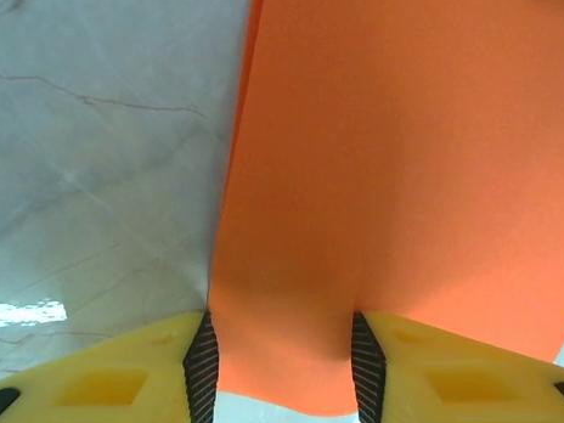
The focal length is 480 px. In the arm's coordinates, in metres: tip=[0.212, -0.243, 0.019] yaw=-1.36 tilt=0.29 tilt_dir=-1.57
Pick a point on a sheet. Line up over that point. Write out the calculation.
Sheet: at (434, 105)
Going straight down, the gripper lands at: (280, 323)
Gap right in the picture ≈ 0.027 m
Gap up in the picture ≈ 0.045 m
Picture right, in the arm's axes = (cos(yaw), sin(yaw)) = (cos(-1.36), sin(-1.36)) = (0.209, -0.978)
Picture up, in the arm's axes = (-sin(yaw), cos(yaw)) = (0.978, 0.209)
Move = gap right × picture right + gap up × picture up = 0.027 × (0.209, -0.978) + 0.045 × (0.978, 0.209) = (0.050, -0.017) m
New position = tip + move = (0.212, -0.243) + (0.050, -0.017) = (0.262, -0.260) m
Distance to move = √(0.050² + (-0.017)²) = 0.053 m
Lined up before moving (within 0.02 m)? 0.053 ≥ 0.02, so no
